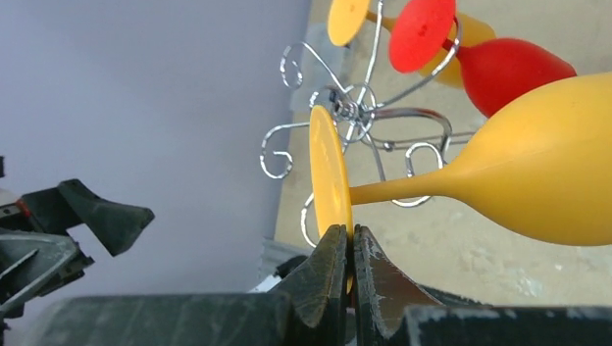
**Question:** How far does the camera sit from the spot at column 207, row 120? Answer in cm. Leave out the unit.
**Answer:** 93.9

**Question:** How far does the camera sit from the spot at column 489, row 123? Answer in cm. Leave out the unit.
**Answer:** 17.7

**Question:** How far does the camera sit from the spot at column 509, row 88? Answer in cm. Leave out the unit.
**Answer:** 34.3

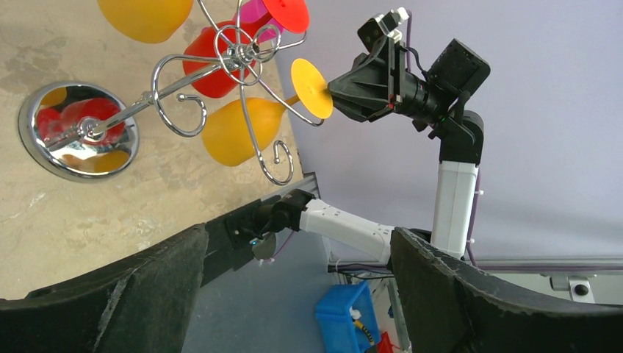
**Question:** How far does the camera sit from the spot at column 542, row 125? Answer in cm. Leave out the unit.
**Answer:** 67.8

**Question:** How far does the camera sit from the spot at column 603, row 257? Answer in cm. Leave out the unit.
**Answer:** 67.6

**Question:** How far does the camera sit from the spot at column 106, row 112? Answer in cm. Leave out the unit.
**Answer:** 47.2

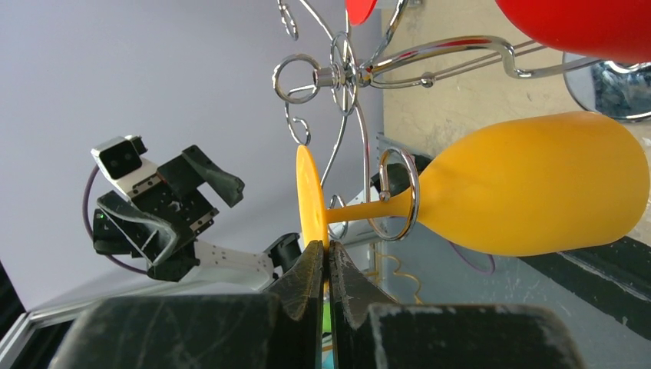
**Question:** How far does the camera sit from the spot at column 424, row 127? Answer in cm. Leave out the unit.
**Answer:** 70.6

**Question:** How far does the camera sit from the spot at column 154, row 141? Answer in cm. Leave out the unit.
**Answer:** 75.0

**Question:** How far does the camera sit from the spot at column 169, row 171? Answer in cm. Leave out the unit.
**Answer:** 43.4

